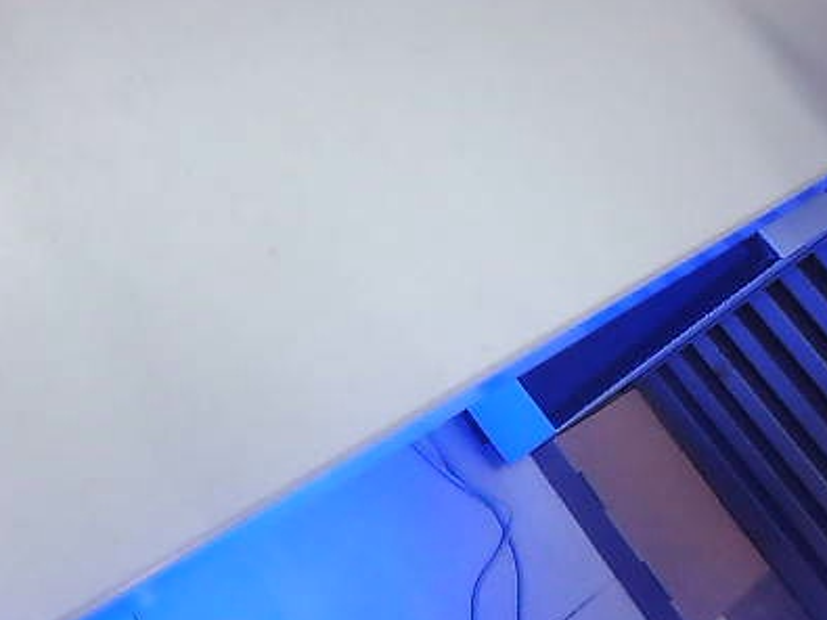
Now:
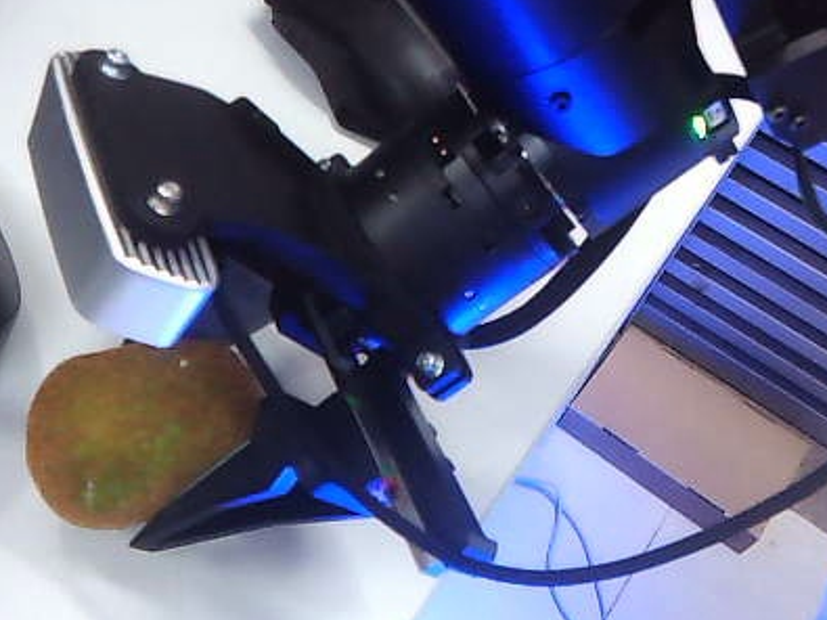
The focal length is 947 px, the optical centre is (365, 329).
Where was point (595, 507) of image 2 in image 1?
[542, 548]
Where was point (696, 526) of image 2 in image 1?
[634, 605]
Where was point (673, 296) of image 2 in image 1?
[688, 374]
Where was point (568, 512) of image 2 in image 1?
[514, 541]
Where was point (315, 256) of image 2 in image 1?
out of view
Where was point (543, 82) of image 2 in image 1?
moved
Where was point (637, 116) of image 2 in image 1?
moved
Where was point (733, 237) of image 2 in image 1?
[777, 328]
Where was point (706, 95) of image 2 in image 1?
moved
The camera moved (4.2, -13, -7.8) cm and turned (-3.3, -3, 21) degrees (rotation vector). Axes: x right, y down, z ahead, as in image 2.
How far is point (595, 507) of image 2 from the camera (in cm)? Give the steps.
In image 1: (542, 548)
Lens distortion: small
With the camera's turn undone = (542, 548) rotated by (3.3, 3, -21) degrees = (648, 408)
Disparity in y = 408 - 507 = -99 px
Pixels from centre = 408 - 329 = 79 px
Depth = (focal length * move down - pixels from centre * move ahead) / disparity = (947 * (-13) - 79 * (-7.8)) / (-99) = (-12311 - (-616.2)) / (-99) = -11694.8 / (-99) = 118.1 cm
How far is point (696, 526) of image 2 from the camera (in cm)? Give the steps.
In image 1: (634, 605)
Lens distortion: small
With the camera's turn undone = (634, 605) rotated by (3.3, 3, -21) degrees = (756, 429)
Disparity in y = 429 - 526 = -97 px
Pixels from centre = 429 - 329 = 100 px
Depth = (focal length * move down - pixels from centre * move ahead) / disparity = (947 * (-13) - 100 * (-7.8)) / (-97) = (-12311 - (-780)) / (-97) = -11531 / (-97) = 118.9 cm
